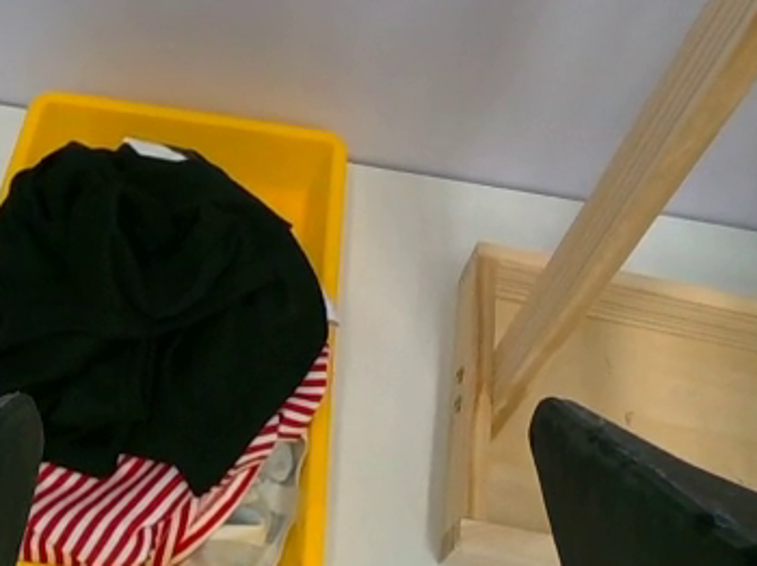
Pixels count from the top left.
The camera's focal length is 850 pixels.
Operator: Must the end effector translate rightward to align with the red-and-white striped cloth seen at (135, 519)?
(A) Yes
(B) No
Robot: B
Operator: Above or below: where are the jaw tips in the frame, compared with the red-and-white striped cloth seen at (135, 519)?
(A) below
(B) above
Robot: B
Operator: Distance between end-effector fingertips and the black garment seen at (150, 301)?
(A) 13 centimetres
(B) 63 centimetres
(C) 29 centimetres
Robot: C
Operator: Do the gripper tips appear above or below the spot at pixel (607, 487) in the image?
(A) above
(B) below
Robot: A
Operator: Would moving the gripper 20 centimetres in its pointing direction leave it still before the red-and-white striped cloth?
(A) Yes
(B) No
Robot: B
